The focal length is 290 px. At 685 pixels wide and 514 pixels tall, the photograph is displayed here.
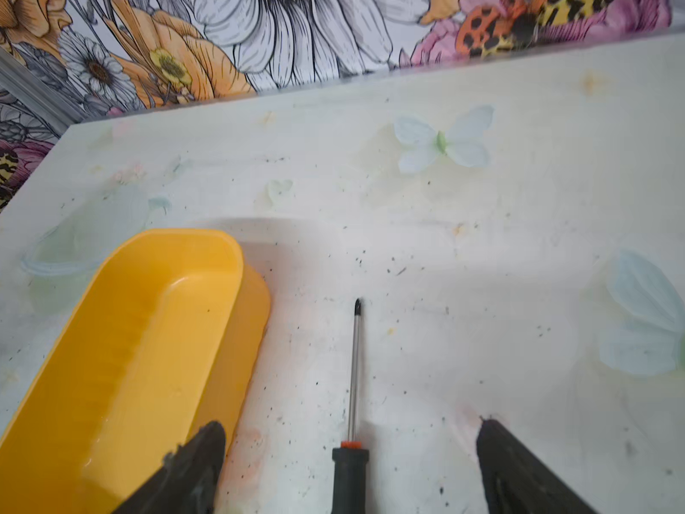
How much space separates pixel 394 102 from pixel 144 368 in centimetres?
39.5

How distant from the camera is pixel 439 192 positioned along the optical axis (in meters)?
0.282

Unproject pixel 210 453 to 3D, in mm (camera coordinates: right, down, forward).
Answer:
(-38, 53, 83)

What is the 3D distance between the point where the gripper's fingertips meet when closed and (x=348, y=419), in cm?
13.1

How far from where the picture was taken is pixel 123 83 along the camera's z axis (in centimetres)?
58.3

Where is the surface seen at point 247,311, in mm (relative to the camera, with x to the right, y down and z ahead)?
(-74, 41, 227)

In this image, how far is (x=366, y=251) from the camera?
0.277m

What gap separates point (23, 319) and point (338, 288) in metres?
0.447

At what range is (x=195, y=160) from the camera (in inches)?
17.55

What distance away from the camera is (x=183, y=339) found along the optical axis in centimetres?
29.3

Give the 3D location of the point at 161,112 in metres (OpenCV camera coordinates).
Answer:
(-0.337, -0.252, 0.560)

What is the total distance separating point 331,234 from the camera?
0.300 meters

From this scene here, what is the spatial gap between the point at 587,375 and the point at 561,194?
141 millimetres

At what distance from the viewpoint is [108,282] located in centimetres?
27.7

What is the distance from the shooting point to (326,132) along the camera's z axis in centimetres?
38.1

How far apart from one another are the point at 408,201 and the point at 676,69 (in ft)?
0.886

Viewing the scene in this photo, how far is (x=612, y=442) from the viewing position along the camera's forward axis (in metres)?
0.162

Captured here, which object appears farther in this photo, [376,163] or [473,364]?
[376,163]

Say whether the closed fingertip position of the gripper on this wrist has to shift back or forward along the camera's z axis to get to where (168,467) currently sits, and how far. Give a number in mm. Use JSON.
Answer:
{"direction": "back", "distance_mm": 20}

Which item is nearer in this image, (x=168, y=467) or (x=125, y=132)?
(x=168, y=467)

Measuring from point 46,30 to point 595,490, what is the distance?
0.891 metres

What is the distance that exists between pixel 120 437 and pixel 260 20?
1.614 feet

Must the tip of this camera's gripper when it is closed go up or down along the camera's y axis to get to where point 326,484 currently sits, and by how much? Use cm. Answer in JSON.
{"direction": "down", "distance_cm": 9.6}

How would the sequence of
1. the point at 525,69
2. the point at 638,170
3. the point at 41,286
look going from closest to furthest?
the point at 638,170, the point at 525,69, the point at 41,286

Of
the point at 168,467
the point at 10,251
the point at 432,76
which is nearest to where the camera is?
the point at 168,467

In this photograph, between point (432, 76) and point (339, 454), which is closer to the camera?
point (339, 454)

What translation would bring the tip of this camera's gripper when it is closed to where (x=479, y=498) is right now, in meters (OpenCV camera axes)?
(0.083, 0.086, 0.077)
